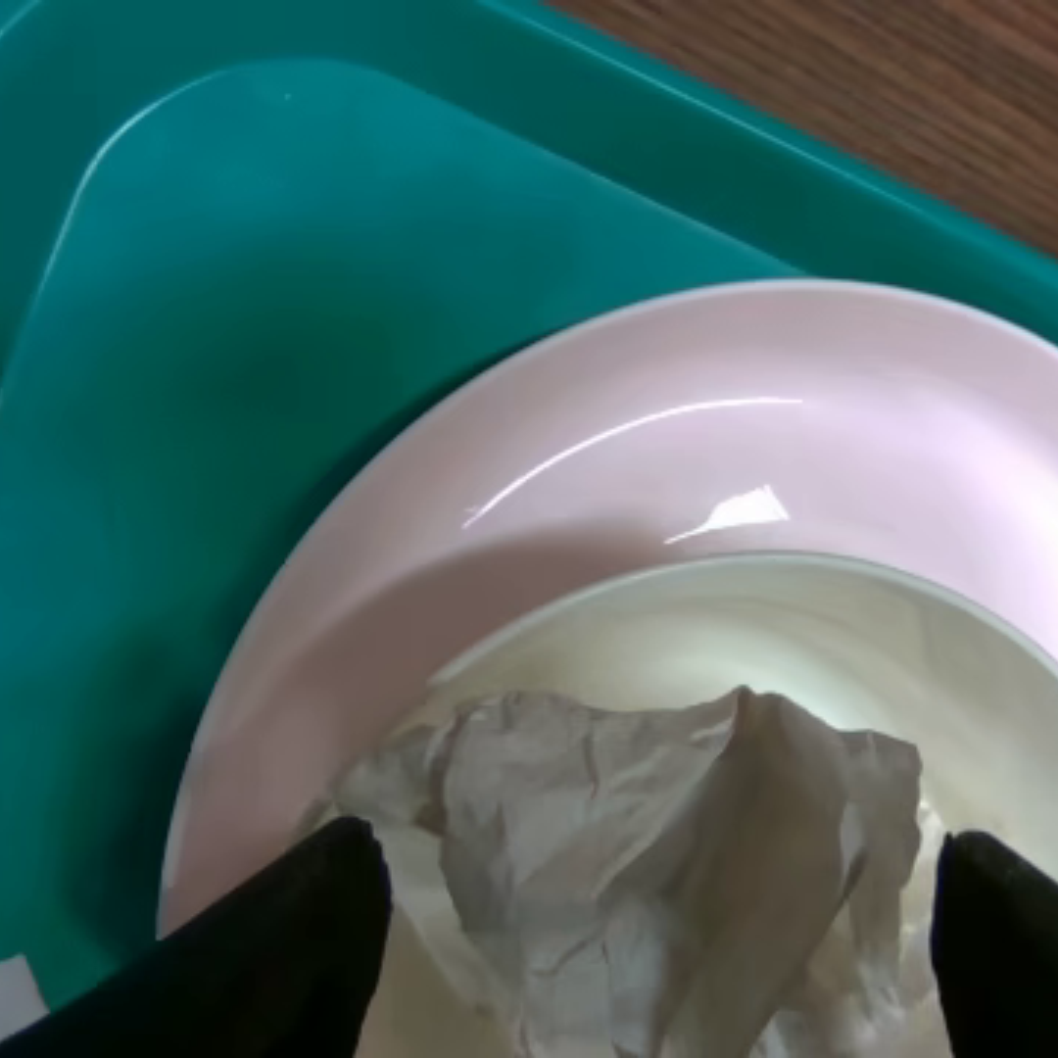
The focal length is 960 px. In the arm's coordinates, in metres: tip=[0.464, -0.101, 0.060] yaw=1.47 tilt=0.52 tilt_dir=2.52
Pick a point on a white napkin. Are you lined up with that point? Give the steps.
White napkin: at (650, 862)
Spot straight below the gripper: (653, 869)
Gap right in the picture ≈ -0.001 m
Gap up in the picture ≈ 0.002 m
Picture right, in the arm's axes = (cos(yaw), sin(yaw)) = (cos(1.47), sin(1.47)) = (0.101, 0.995)
Picture up, in the arm's axes = (-sin(yaw), cos(yaw)) = (-0.995, 0.101)
Move = gap right · picture right + gap up · picture up = -0.001 · (0.101, 0.995) + 0.002 · (-0.995, 0.101) = (-0.002, -0.001) m
Goal = tip + move = (0.464, -0.101) + (-0.002, -0.001) = (0.462, -0.102) m
Length of the move = √((-0.002)² + (-0.001)²) = 0.002 m
Lined up (within 0.02 m)? 0.002 < 0.02, so yes
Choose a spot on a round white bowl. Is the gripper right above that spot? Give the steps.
Round white bowl: at (827, 630)
Spot straight below the gripper: (653, 869)
Gap right in the picture ≈ 0.040 m
Gap up in the picture ≈ 0.018 m
Picture right, in the arm's axes = (cos(yaw), sin(yaw)) = (cos(1.47), sin(1.47)) = (0.101, 0.995)
Picture up, in the arm's axes = (-sin(yaw), cos(yaw)) = (-0.995, 0.101)
Move = gap right · picture right + gap up · picture up = 0.040 · (0.101, 0.995) + 0.018 · (-0.995, 0.101) = (-0.014, 0.042) m
Goal = tip + move = (0.464, -0.101) + (-0.014, 0.042) = (0.450, -0.059) m
Length of the move = √((-0.014)² + 0.042²) = 0.044 m
Lined up (within 0.02 m)? 0.044 ≥ 0.02, so no
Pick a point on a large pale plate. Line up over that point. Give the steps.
Large pale plate: at (809, 412)
Spot straight below the gripper: (653, 869)
Gap right in the picture ≈ 0.036 m
Gap up in the picture ≈ 0.052 m
Picture right, in the arm's axes = (cos(yaw), sin(yaw)) = (cos(1.47), sin(1.47)) = (0.101, 0.995)
Picture up, in the arm's axes = (-sin(yaw), cos(yaw)) = (-0.995, 0.101)
Move = gap right · picture right + gap up · picture up = 0.036 · (0.101, 0.995) + 0.052 · (-0.995, 0.101) = (-0.048, 0.041) m
Goal = tip + move = (0.464, -0.101) + (-0.048, 0.041) = (0.416, -0.060) m
Length of the move = √((-0.048)² + 0.041²) = 0.063 m
Lined up to begin with (within 0.02 m)? 0.063 ≥ 0.02, so no
